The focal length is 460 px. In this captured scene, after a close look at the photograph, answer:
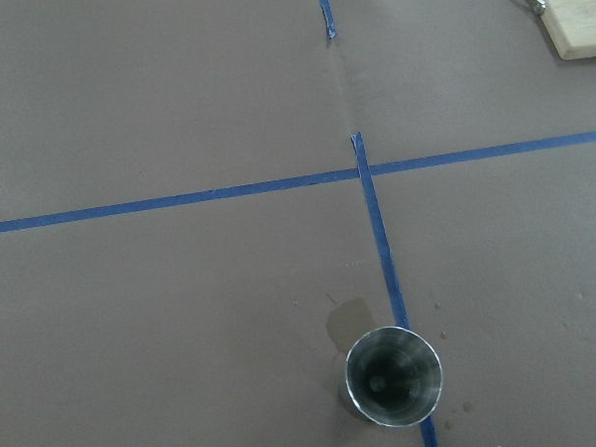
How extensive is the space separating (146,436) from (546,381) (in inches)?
11.42

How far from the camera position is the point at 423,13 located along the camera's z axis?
47.7 cm

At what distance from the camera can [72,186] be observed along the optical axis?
412 millimetres

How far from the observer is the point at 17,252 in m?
0.389

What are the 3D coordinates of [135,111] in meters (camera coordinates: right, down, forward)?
(-0.155, -0.107, 0.442)

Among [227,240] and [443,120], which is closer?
[227,240]

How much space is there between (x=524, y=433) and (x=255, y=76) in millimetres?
376

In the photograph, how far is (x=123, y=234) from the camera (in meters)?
0.391

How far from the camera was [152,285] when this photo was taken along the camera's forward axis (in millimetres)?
372

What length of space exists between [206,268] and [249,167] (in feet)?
0.323

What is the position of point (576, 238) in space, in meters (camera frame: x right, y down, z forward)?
(0.226, 0.012, 0.372)

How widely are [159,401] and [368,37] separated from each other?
38.6 centimetres

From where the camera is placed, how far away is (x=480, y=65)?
447 mm

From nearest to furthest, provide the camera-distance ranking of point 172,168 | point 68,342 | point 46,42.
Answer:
point 68,342 → point 172,168 → point 46,42

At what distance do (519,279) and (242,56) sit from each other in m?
0.327

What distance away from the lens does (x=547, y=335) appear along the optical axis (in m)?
0.343

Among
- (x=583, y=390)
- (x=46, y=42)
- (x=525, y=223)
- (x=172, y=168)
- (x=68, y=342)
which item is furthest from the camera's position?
(x=46, y=42)

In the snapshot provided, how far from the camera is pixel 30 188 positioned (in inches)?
16.26

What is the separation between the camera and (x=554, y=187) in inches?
15.40

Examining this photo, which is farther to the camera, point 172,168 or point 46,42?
point 46,42

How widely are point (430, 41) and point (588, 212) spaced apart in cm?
21.9

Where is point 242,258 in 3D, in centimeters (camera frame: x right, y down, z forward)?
(-4.6, 2.8, 37.8)

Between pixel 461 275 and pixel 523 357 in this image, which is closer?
pixel 523 357
